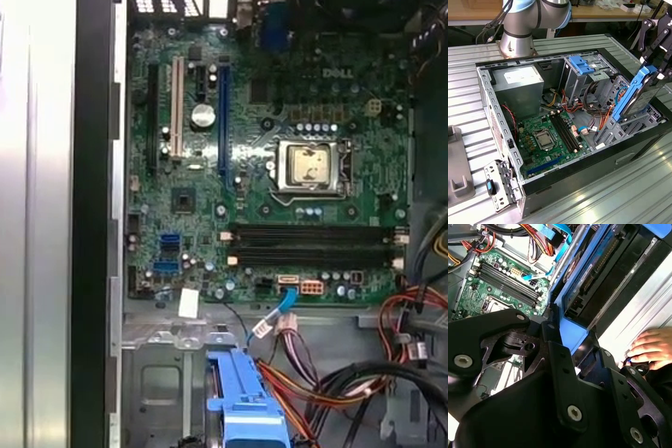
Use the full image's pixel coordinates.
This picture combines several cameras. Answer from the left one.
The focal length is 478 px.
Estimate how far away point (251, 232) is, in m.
0.417
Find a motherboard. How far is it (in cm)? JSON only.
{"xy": [281, 166], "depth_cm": 41.8}
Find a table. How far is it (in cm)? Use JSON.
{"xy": [5, 289], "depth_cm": 43.7}
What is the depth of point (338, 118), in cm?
41.9
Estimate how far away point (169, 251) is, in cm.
41.9
